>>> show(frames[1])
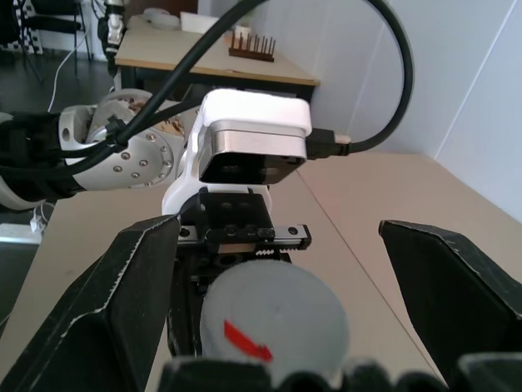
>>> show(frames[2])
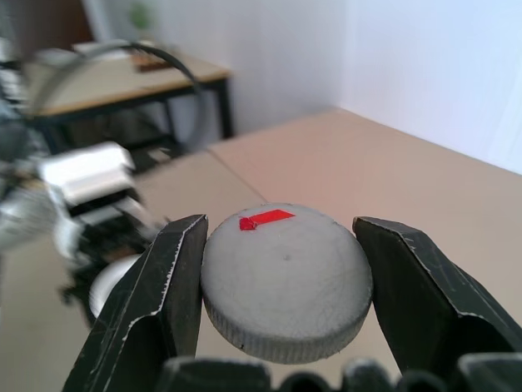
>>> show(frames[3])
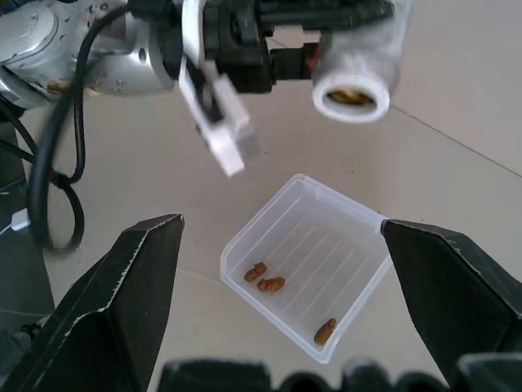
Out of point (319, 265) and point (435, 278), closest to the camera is point (435, 278).
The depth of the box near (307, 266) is 28.0 centimeters.
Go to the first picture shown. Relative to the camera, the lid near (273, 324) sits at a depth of 10.6 centimeters.
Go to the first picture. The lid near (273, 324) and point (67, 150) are 17.6 centimeters apart.
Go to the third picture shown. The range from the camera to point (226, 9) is 15.1 centimeters.
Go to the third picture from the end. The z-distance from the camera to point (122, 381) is 6.3 centimeters.
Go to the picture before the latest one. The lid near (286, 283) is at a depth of 8.1 centimeters.
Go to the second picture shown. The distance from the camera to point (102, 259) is 19.9 centimeters.
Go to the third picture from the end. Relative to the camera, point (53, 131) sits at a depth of 21.1 centimeters.
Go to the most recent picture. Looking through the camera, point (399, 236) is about 9.5 centimeters away.
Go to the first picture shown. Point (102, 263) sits 6.6 centimeters from the camera.
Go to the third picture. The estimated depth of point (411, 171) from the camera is 31.8 centimeters.
